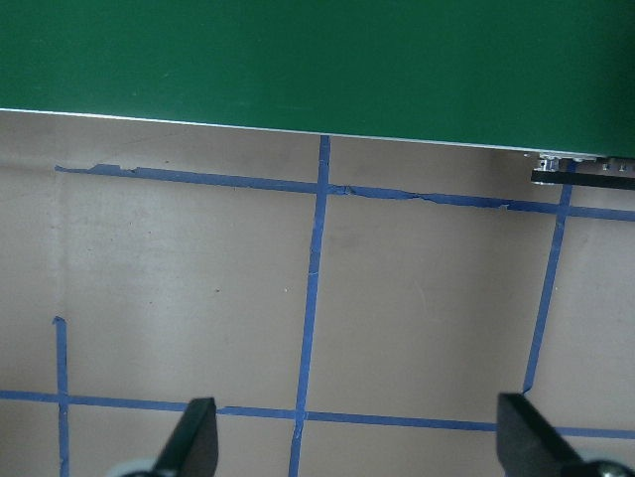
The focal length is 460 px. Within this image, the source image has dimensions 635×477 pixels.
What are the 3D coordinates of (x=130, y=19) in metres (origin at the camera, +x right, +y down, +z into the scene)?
(-0.141, -0.163, 0.342)

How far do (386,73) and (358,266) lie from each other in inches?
7.39

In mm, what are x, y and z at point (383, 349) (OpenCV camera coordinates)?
(66, 114, 478)

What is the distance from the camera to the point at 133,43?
345 mm

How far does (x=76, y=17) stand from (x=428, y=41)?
263mm

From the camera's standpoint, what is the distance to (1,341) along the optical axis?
0.46 meters

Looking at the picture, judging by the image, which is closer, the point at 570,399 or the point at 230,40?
the point at 230,40

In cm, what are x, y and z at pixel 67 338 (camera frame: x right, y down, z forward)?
(-25.4, 10.1, 46.5)

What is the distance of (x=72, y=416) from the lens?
18.99 inches

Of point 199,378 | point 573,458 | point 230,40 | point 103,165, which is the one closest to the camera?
point 573,458

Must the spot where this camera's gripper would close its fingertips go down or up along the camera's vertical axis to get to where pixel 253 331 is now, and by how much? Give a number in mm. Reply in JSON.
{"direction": "down", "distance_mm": 37}

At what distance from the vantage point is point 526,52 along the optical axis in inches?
14.02

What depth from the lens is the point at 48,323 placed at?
46.1cm

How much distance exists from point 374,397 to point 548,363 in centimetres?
18.7

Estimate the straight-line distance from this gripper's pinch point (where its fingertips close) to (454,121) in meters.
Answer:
0.27

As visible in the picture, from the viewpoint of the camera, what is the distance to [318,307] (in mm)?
467

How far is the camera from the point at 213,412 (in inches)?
5.59

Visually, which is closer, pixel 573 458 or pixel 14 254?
pixel 573 458

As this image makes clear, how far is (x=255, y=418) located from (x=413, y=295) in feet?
0.69

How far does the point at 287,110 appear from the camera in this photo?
35.6 cm

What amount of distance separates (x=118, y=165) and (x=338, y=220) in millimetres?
214

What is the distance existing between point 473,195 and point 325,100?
184 mm

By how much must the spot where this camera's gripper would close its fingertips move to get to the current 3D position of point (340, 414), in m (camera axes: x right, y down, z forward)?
(0.011, 0.130, 0.331)

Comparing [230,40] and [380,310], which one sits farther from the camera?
[380,310]

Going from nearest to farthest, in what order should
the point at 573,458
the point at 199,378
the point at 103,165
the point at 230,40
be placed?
the point at 573,458 → the point at 230,40 → the point at 103,165 → the point at 199,378

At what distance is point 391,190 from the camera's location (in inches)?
17.50

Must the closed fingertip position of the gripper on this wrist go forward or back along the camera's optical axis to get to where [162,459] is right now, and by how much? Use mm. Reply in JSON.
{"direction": "back", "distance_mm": 49}
